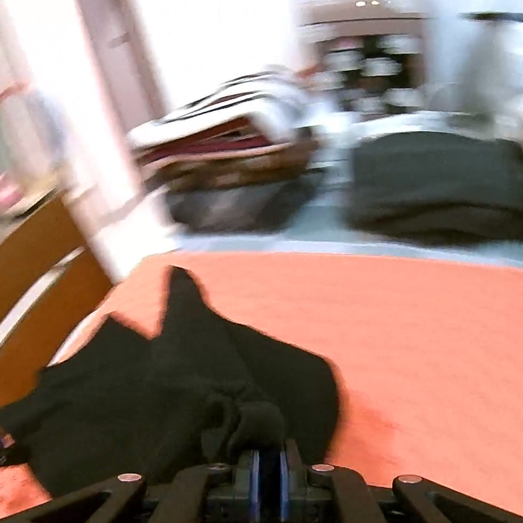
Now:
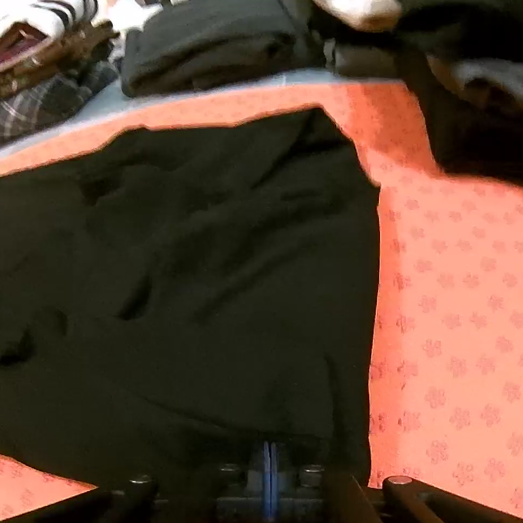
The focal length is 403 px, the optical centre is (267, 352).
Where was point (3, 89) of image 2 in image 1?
[216, 179]
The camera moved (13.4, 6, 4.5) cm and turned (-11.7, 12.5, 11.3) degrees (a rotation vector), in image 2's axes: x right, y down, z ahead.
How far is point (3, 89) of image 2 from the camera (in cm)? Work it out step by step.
Match in image 1: (216, 179)
Lens distortion: too large to triangulate
Depth by eye: about 36.9 cm
